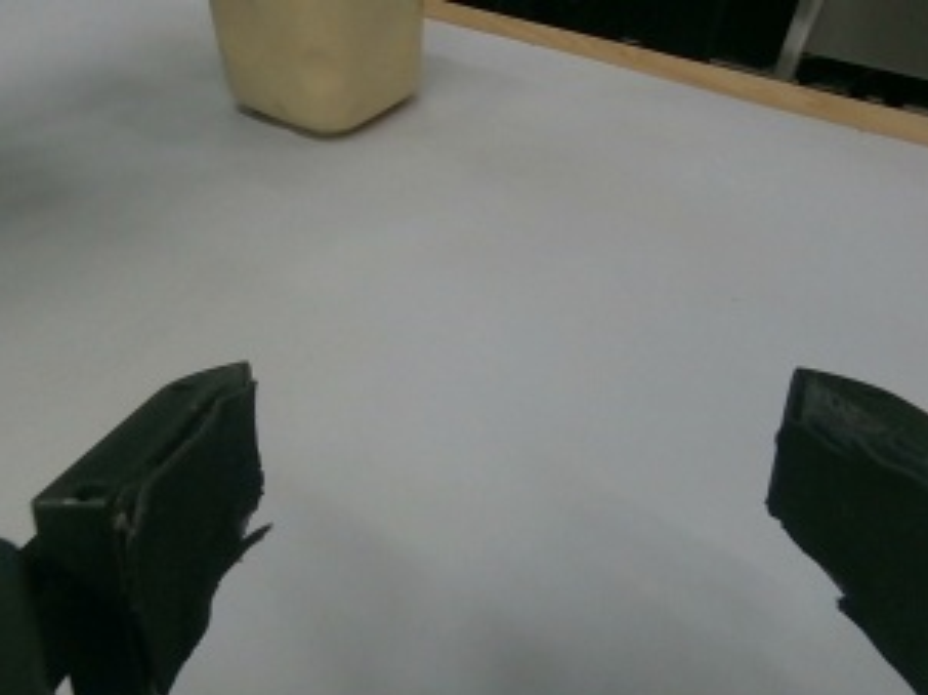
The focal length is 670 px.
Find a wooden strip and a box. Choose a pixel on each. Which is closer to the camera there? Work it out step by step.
Wooden strip: at (748, 84), depth ≈ 44.1 cm
Box: at (321, 59), depth ≈ 29.7 cm
Depths: 29.7 < 44.1
Closer: box
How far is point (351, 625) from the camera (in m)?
0.158
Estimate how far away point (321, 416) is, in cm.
20.4
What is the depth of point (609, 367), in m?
0.221
